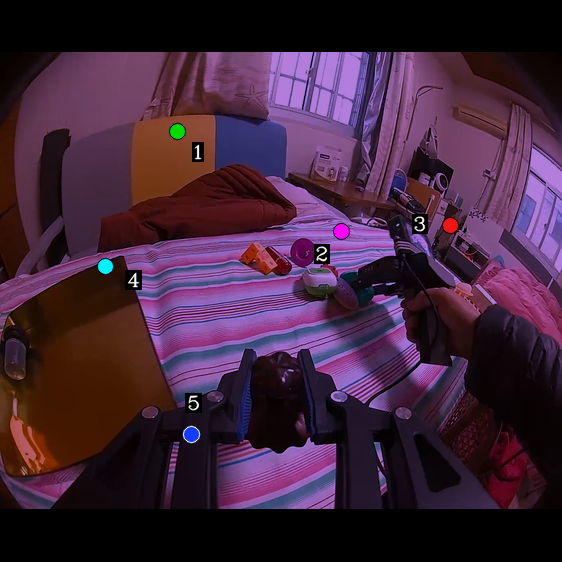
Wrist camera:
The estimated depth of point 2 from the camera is 606 mm.
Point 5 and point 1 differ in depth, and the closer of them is point 5.
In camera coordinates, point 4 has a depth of 261 mm.
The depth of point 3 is 1981 mm.
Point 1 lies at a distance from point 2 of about 807 mm.
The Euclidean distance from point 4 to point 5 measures 334 mm.
